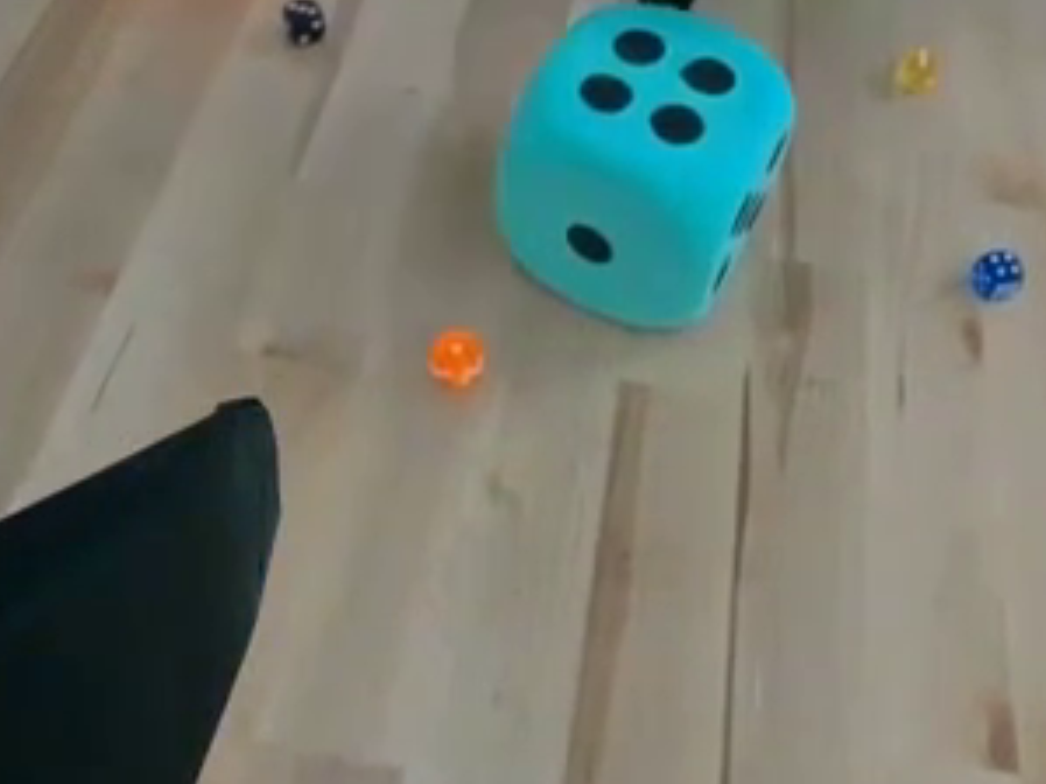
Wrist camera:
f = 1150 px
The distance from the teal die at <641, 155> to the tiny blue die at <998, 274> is 16.0 cm.
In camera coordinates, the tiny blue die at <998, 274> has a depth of 42.6 cm.
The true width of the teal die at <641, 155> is 8.2 cm.
